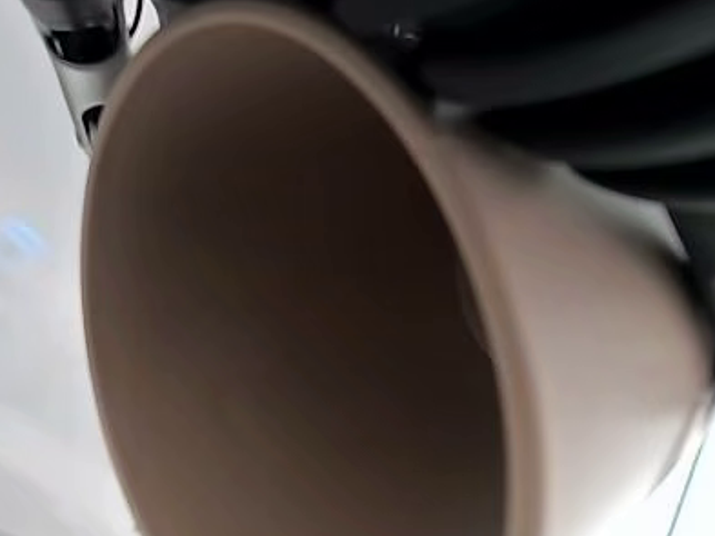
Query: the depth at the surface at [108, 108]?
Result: ~9.2 cm.
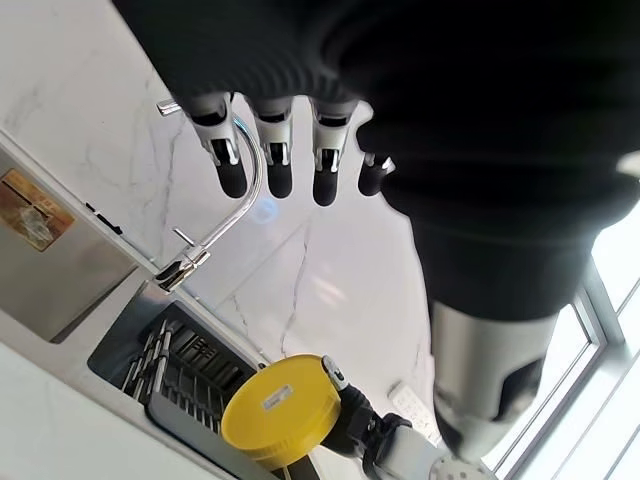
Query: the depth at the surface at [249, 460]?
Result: ~29.9 cm.
